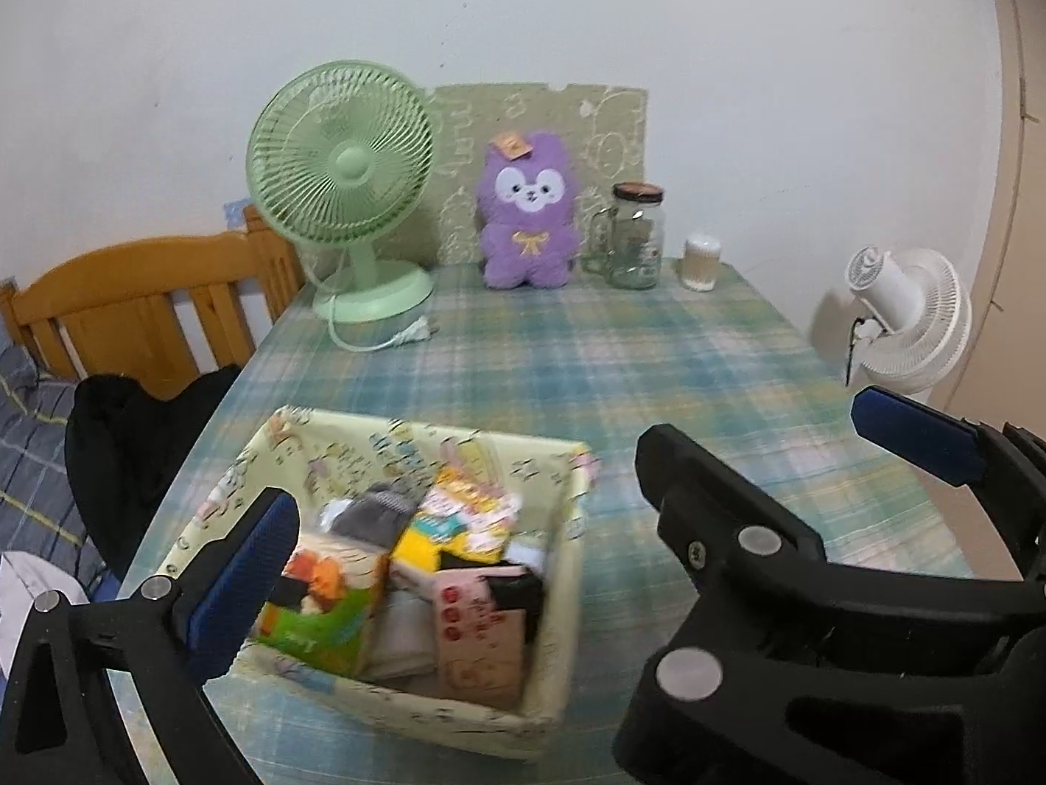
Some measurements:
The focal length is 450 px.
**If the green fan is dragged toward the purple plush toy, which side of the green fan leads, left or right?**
Right.

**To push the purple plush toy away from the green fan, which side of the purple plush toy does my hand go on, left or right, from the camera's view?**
Left.

